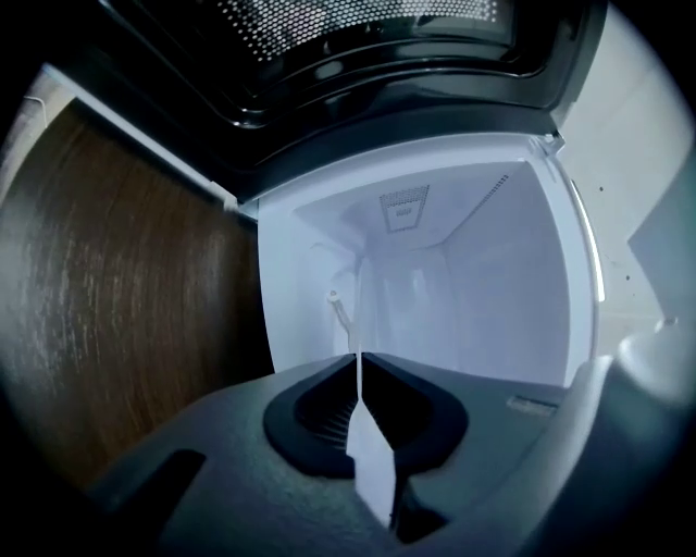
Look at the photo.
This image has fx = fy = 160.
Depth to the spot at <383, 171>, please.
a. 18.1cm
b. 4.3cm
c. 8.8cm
c
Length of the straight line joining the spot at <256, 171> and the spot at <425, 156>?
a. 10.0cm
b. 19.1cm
a
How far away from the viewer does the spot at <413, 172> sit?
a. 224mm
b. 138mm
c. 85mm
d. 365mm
c
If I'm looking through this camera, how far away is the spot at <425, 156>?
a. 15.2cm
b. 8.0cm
b
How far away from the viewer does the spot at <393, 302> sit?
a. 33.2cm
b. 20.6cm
a
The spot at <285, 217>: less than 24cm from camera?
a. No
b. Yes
b
